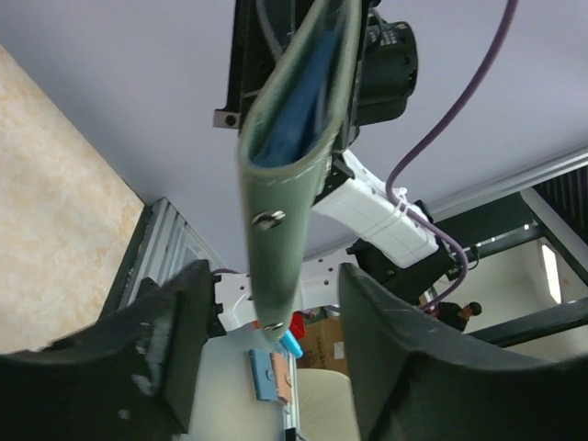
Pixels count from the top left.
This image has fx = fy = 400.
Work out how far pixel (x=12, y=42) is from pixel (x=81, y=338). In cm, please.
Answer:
69.9 centimetres
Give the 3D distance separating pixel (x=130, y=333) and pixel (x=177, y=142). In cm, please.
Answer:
70.7 centimetres
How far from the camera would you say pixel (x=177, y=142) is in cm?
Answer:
73.9 centimetres
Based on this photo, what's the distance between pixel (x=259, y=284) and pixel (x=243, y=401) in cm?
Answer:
73.8 centimetres
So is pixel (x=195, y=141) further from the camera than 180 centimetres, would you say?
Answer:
no
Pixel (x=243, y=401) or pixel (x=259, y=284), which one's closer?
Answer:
pixel (x=259, y=284)
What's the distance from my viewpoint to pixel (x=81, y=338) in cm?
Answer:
7.3 centimetres
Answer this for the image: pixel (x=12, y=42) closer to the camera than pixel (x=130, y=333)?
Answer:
no
